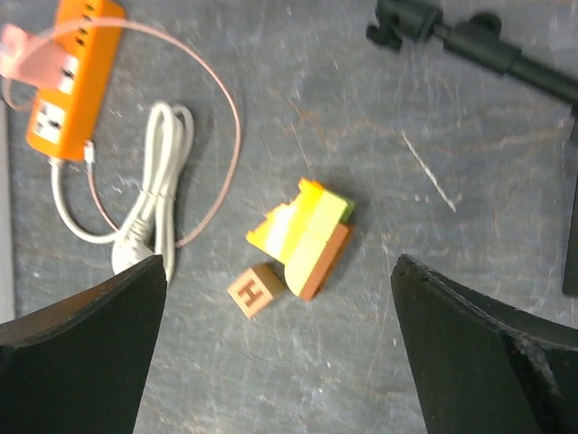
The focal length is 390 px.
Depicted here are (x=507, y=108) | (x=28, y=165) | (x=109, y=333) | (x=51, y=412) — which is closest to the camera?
(x=51, y=412)

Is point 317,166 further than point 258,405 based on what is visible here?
No

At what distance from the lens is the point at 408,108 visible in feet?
0.96

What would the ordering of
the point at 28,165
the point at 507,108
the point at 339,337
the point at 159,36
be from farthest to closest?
the point at 28,165
the point at 159,36
the point at 339,337
the point at 507,108

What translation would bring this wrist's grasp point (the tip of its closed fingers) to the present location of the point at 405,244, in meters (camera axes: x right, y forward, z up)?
(0.093, 0.148, -0.004)

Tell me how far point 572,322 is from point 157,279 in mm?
274

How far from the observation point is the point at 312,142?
319 millimetres

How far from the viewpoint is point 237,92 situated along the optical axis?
0.34m

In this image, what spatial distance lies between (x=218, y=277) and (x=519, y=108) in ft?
0.89

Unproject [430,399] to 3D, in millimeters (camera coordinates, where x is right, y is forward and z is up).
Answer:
(41, 112, -52)

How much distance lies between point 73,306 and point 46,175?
39.4 centimetres

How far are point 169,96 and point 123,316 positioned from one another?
29.9 cm

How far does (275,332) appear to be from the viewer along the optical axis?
1.101 ft

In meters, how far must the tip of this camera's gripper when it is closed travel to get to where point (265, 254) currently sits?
0.19

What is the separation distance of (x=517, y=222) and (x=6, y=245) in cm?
50.3

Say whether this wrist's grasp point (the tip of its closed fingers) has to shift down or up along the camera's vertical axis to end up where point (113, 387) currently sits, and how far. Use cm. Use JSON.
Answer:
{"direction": "down", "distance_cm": 2.7}

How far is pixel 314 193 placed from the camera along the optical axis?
286mm

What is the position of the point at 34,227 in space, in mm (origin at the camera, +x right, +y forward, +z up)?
(-283, 427, -12)

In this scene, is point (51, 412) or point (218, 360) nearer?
point (51, 412)

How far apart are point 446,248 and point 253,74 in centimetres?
21.1

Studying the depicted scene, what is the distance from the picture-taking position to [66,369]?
7.9cm

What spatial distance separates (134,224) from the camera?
1.134 ft

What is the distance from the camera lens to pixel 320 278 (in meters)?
0.29

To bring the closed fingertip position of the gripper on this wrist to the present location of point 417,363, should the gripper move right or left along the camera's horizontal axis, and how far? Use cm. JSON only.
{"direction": "right", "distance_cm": 4.4}

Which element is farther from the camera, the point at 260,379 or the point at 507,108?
the point at 260,379

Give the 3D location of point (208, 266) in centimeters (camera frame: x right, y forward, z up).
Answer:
(-7.4, 35.5, -4.5)

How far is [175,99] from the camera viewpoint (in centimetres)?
36.1
